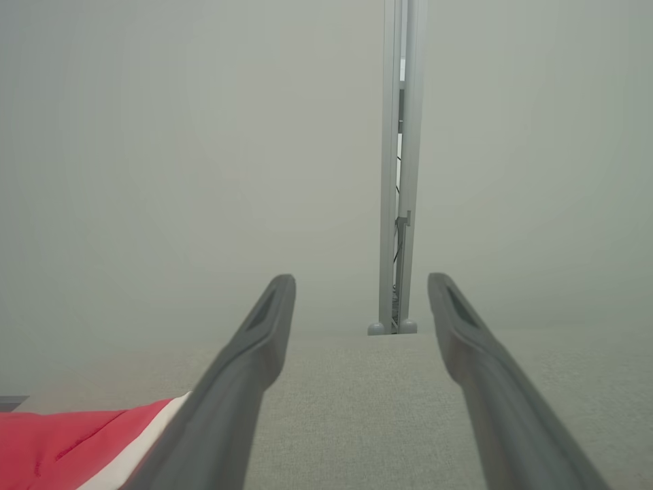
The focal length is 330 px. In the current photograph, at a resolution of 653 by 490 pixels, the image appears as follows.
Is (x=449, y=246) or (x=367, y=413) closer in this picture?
(x=367, y=413)

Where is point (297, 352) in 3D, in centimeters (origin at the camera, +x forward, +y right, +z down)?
(43.5, -3.7, 13.9)

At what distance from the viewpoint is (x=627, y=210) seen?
64.9 centimetres

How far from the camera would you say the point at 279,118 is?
2.099 feet

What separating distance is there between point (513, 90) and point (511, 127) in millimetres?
69

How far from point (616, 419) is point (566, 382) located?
0.058 meters

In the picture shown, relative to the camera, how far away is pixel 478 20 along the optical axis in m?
0.587

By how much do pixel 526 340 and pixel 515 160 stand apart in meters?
0.390

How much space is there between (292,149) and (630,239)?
2.503ft

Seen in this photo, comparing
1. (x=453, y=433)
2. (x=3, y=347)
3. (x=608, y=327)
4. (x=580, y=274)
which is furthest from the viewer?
(x=3, y=347)

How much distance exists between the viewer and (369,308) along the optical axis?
2.400 ft

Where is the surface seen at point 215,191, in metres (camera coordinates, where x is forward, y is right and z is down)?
(0.677, -0.211, -0.102)

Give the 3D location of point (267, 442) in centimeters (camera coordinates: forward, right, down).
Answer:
(28.6, -5.1, 17.0)

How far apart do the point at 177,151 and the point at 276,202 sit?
0.201 metres

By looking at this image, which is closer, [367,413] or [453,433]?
[453,433]

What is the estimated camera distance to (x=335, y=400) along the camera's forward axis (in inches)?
13.03

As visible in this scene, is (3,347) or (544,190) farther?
(3,347)

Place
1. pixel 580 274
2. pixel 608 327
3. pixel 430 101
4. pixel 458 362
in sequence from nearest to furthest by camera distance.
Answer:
pixel 458 362, pixel 608 327, pixel 430 101, pixel 580 274

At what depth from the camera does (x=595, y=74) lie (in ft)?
1.943

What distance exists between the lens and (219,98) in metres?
0.636

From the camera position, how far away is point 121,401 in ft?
1.190

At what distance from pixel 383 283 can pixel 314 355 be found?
331mm

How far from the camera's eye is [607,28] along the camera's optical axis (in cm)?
57.0
